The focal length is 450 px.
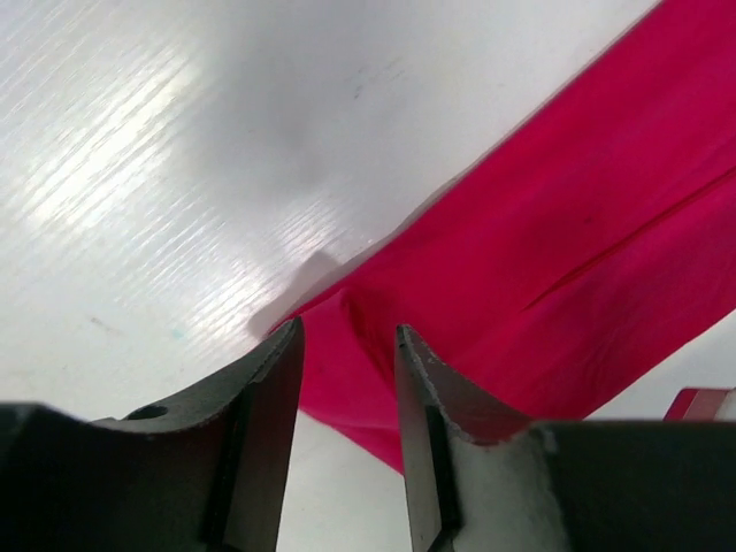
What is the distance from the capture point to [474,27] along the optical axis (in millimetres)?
201

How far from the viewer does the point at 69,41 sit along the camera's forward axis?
16.5 cm

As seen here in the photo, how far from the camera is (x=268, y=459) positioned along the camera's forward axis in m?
0.097

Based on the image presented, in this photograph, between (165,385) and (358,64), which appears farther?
(165,385)

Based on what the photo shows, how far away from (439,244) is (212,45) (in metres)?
0.140

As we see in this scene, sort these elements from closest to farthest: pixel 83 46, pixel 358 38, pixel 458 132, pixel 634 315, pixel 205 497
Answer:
pixel 205 497
pixel 83 46
pixel 358 38
pixel 458 132
pixel 634 315

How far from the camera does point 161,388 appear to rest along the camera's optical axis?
0.237 meters

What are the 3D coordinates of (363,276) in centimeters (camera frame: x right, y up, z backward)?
(-0.1, 0.1, -23.7)

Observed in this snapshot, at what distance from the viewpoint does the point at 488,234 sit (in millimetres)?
245

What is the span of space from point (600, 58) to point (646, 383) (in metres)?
0.248

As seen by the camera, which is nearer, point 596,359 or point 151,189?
point 151,189

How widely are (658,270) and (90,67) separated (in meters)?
0.327

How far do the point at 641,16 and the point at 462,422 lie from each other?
0.802ft

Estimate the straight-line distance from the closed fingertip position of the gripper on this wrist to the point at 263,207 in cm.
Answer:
9.0

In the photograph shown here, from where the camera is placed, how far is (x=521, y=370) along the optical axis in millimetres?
296

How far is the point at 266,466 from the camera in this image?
95mm

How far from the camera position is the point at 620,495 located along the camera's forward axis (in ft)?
0.099

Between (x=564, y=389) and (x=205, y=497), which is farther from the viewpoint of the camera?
(x=564, y=389)

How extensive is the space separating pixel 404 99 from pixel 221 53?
3.18 inches

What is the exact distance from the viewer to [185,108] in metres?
0.185

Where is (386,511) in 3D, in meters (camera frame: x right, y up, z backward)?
(0.015, -0.170, -0.328)

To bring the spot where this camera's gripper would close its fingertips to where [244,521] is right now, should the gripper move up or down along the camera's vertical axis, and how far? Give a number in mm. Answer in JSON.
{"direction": "down", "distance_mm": 25}

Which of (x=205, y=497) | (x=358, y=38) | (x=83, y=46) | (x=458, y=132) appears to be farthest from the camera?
(x=458, y=132)

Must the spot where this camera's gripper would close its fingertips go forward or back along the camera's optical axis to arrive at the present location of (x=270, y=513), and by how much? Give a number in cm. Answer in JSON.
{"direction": "back", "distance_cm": 4.9}

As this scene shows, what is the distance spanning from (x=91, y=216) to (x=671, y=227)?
0.317 meters

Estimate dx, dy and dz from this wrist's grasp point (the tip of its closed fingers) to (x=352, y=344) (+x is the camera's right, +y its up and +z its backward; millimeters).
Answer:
(-1, -15, -73)

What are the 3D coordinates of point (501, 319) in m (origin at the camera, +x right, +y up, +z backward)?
(0.082, -0.024, -0.272)
